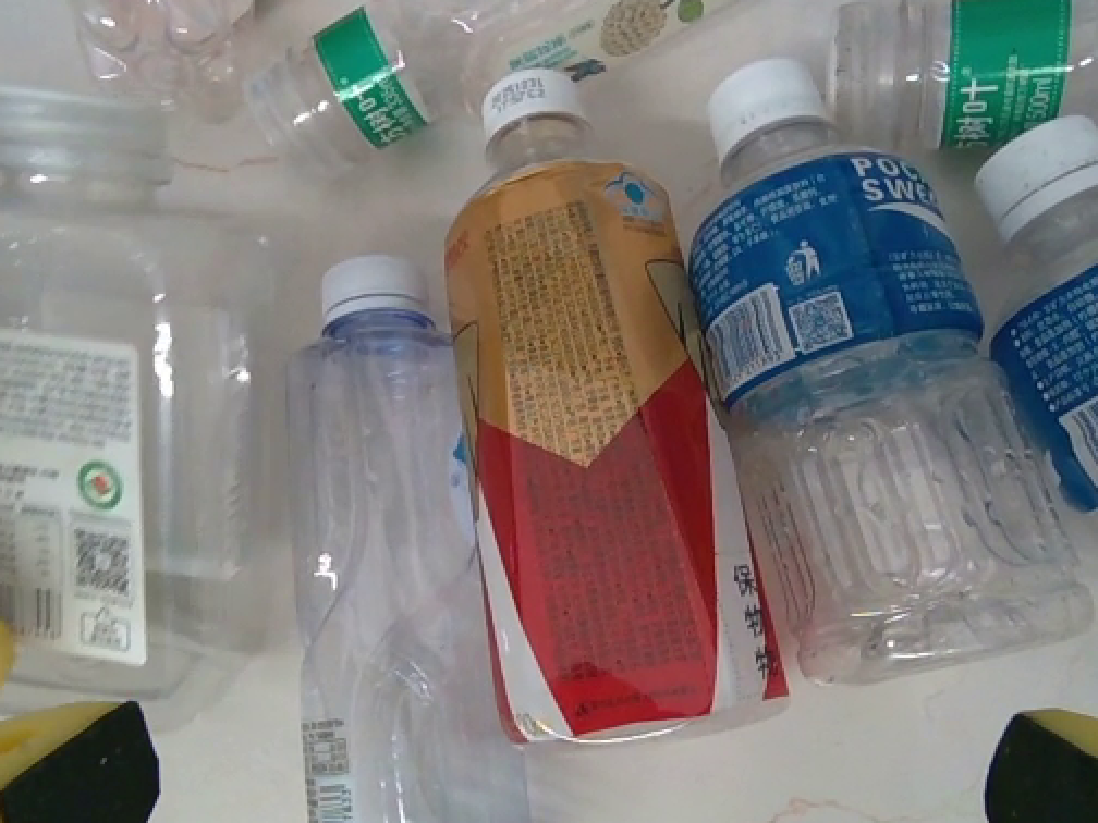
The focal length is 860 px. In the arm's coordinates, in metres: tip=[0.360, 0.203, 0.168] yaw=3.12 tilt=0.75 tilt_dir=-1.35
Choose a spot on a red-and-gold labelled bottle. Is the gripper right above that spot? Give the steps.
Red-and-gold labelled bottle: at (606, 508)
Where the gripper would land: (659, 710)
Gap right in the picture ≈ -0.010 m
Gap up in the picture ≈ 0.041 m
Picture right, in the arm's axes = (cos(yaw), sin(yaw)) = (cos(3.12), sin(3.12)) = (-1.000, 0.022)
Picture up, in the arm's axes = (-sin(yaw), cos(yaw)) = (-0.022, -1.000)
Move = gap right · picture right + gap up · picture up = -0.010 · (-1.000, 0.022) + 0.041 · (-0.022, -1.000) = (0.009, -0.041) m
New position = tip + move = (0.360, 0.203) + (0.009, -0.041) = (0.369, 0.162) m
Length of the move = √(0.009² + (-0.041)²) = 0.042 m
Lined up (within 0.02 m)? 0.042 ≥ 0.02, so no
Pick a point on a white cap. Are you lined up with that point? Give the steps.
White cap: at (373, 288)
Where the gripper would land: (659, 710)
Gap right in the picture ≈ -0.082 m
Gap up in the picture ≈ 0.112 m
Picture right, in the arm's axes = (cos(yaw), sin(yaw)) = (cos(3.12), sin(3.12)) = (-1.000, 0.022)
Picture up, in the arm's axes = (-sin(yaw), cos(yaw)) = (-0.022, -1.000)
Move = gap right · picture right + gap up · picture up = -0.082 · (-1.000, 0.022) + 0.112 · (-0.022, -1.000) = (0.080, -0.114) m
New position = tip + move = (0.360, 0.203) + (0.080, -0.114) = (0.440, 0.089) m
Length of the move = √(0.080² + (-0.114)²) = 0.139 m
Lined up (within 0.02 m)? 0.139 ≥ 0.02, so no
